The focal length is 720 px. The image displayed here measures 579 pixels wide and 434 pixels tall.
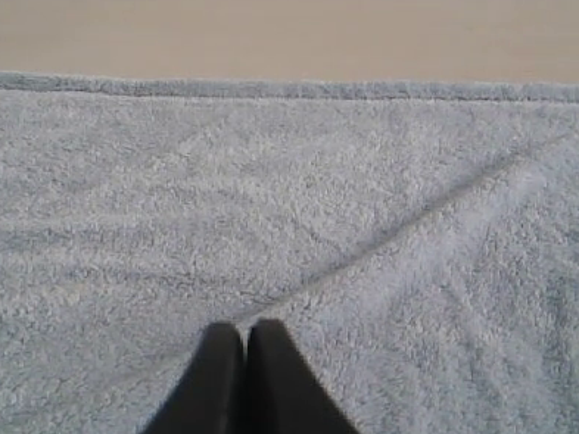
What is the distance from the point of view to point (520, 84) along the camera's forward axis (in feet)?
1.647

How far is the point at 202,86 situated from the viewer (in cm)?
50.2

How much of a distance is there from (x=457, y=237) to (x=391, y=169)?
6.6 cm

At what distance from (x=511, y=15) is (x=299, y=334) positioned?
38.5 centimetres

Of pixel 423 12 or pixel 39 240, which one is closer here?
pixel 39 240

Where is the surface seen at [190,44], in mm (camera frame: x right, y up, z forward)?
(-77, 135, 558)

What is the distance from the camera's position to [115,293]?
0.349 metres

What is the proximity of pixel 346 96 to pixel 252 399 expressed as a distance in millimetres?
415

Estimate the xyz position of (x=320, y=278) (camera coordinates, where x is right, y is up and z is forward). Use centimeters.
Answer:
(1.5, -3.0, 35.8)

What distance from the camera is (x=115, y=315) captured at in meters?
0.338

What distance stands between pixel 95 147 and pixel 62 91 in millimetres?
80

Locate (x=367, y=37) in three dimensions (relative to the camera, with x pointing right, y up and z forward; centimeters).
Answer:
(6.1, 14.1, 56.8)

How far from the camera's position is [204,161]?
43.5 centimetres

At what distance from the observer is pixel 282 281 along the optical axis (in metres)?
0.356

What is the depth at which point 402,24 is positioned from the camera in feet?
1.927

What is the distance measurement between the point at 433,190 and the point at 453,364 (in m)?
0.122

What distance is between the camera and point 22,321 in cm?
33.4

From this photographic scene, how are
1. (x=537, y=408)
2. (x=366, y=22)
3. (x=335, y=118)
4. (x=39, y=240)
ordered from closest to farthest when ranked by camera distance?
(x=537, y=408), (x=39, y=240), (x=335, y=118), (x=366, y=22)

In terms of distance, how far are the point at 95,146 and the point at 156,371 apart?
0.605 ft

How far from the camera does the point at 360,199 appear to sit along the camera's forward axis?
0.408m

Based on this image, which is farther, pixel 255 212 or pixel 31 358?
pixel 255 212

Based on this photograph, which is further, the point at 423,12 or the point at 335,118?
the point at 423,12

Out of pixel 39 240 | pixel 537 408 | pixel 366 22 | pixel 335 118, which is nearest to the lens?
pixel 537 408
